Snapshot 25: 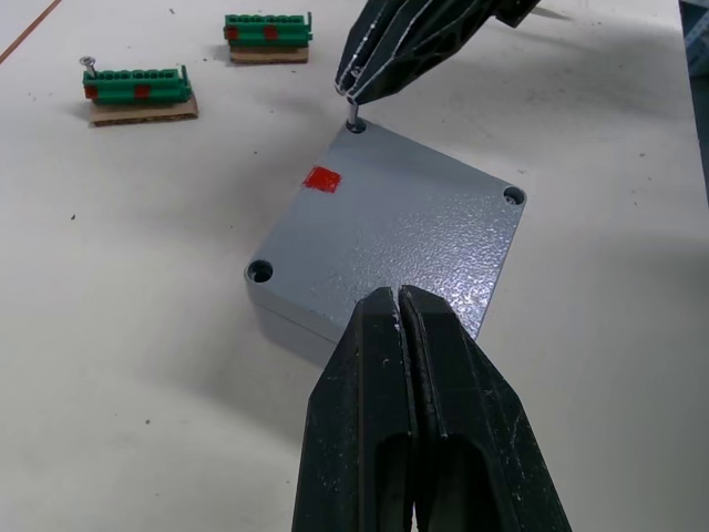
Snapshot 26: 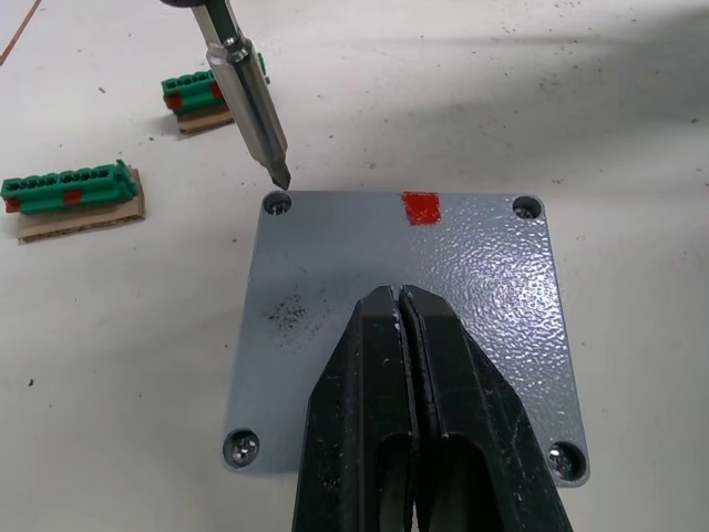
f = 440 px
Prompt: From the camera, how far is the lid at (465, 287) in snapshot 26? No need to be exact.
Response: About 104 millimeters.

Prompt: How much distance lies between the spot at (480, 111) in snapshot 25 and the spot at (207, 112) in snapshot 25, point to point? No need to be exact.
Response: About 151 millimeters.

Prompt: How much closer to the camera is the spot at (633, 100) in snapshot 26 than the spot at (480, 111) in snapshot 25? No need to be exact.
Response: 39 millimeters.

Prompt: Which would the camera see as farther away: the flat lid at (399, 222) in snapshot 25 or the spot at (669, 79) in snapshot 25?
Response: The spot at (669, 79) in snapshot 25.

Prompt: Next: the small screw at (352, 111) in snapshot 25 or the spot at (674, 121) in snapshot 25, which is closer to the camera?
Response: The small screw at (352, 111) in snapshot 25.

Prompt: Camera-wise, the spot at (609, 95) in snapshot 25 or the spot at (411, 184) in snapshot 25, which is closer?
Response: The spot at (411, 184) in snapshot 25.

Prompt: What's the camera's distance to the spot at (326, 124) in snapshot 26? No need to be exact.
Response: About 208 millimeters.

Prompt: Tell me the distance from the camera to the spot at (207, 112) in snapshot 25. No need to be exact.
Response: About 228 millimeters.

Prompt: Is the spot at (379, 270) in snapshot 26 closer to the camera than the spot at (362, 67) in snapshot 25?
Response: Yes.

